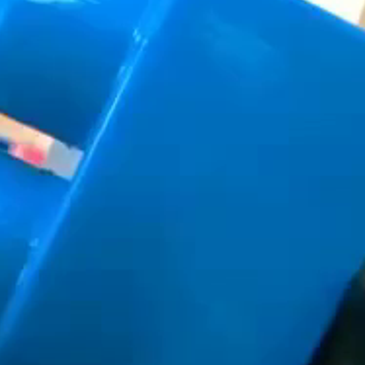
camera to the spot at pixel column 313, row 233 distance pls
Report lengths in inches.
3.3
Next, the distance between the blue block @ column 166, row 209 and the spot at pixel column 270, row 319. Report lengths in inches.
0.8
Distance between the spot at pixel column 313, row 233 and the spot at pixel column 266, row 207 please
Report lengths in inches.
0.3
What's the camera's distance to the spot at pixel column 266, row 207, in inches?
3.2
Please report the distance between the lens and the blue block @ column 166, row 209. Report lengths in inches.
3.1
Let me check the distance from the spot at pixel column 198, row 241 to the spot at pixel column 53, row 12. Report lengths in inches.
1.3
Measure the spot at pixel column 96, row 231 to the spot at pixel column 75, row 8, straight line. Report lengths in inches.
1.0
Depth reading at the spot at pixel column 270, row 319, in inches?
3.3
